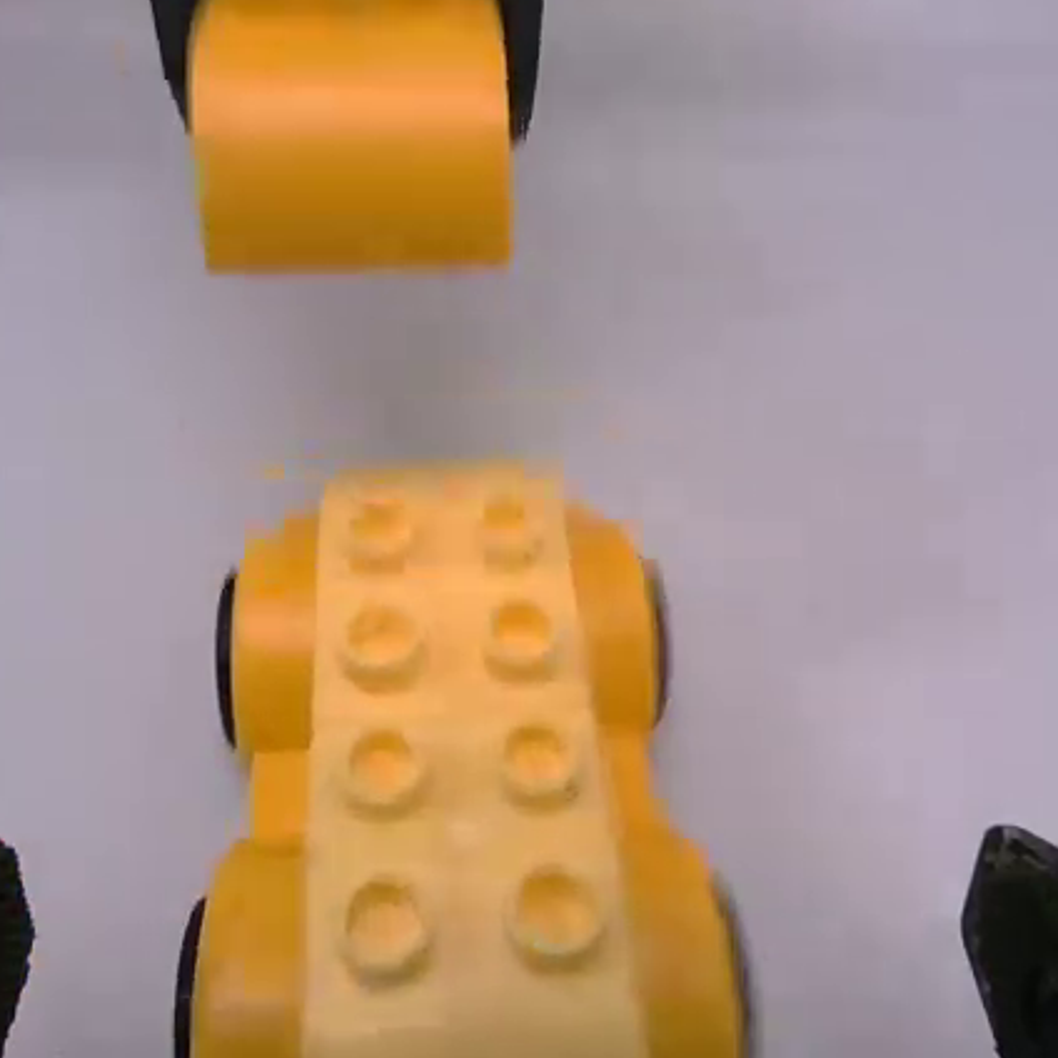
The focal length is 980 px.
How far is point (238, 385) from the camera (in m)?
0.201
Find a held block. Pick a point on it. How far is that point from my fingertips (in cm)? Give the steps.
Where the fingertips would meet: pixel (494, 889), depth: about 9.5 cm
Held block: pixel (355, 143), depth: about 9.9 cm
Forward = object depth - fingertip depth = 9.9 - 9.5 = 0.4 cm
Right of the fingertips: about -1.4 cm
Down from the fingertips: about -7.4 cm
Distance = sqrt(forward^2 + right^2 + down^2) = sqrt(0.4^2 + (-1.4)^2 + (-7.4)^2) = 7.5 cm
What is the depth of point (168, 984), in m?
0.128
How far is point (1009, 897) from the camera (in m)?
0.087
